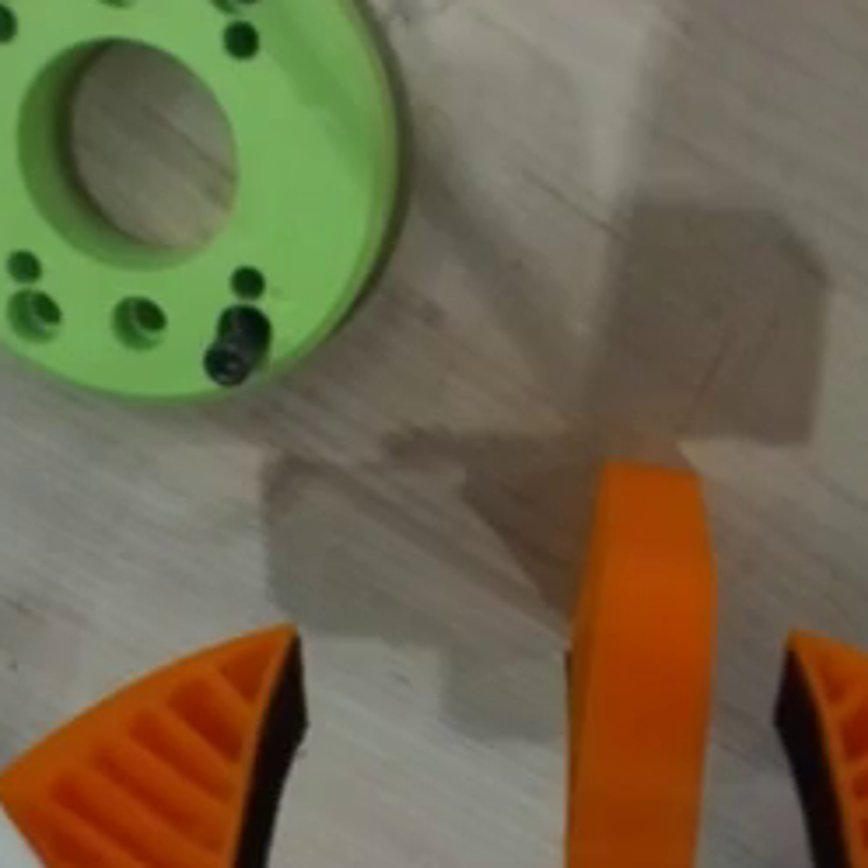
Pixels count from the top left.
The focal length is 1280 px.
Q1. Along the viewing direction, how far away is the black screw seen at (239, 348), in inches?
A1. 8.9 inches, roughly.

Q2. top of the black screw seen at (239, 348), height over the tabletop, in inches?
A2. Its top is 1.1 inches up.

